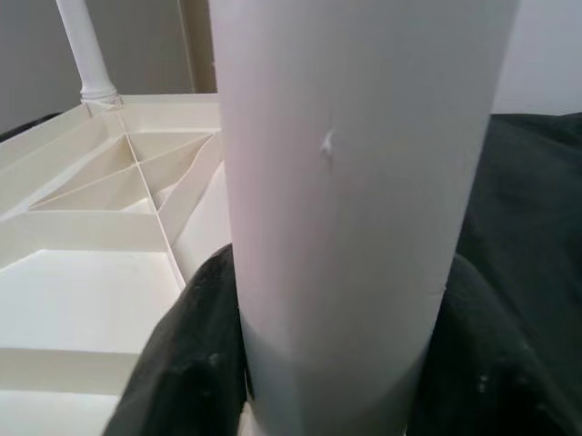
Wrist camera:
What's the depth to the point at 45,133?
35.3 centimeters.
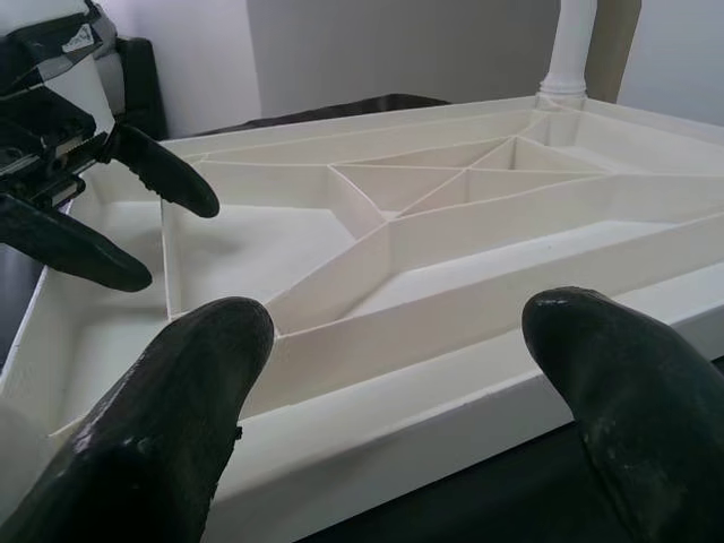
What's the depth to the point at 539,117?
43.0 centimeters.
